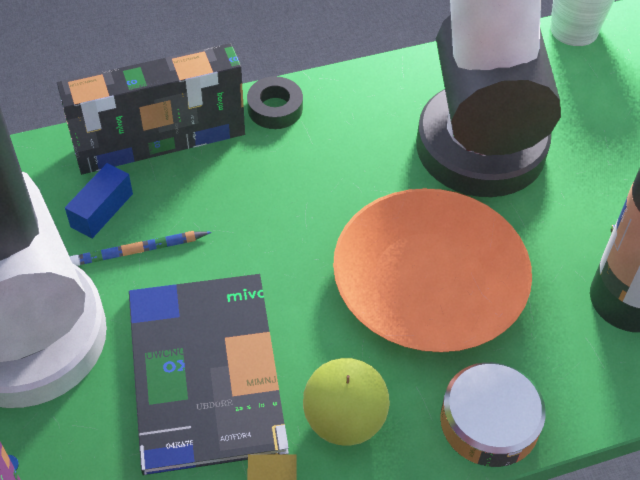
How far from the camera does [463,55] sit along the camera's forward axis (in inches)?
36.71

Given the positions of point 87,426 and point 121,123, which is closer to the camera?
point 87,426

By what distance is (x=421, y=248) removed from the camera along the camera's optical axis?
3.243ft

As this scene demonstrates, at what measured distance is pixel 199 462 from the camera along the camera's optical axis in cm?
85.3

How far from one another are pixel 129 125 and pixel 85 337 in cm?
23.1

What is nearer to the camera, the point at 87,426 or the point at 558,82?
the point at 87,426

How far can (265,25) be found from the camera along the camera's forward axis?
8.273 ft

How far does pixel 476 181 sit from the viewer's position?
3.314ft

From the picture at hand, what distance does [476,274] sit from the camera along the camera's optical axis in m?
0.972

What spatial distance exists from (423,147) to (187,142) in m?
0.241

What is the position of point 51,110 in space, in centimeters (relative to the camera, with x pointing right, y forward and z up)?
(-61.2, 234.0, 29.5)

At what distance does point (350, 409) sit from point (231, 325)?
0.158m

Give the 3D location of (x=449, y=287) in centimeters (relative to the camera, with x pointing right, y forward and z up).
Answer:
(12.1, 96.2, -4.5)

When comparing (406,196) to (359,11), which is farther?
(359,11)

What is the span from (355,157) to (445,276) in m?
0.171

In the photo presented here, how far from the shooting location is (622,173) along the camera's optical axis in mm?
1055

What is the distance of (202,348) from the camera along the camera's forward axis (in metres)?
0.910

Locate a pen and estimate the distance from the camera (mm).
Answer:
(136, 247), 976 mm
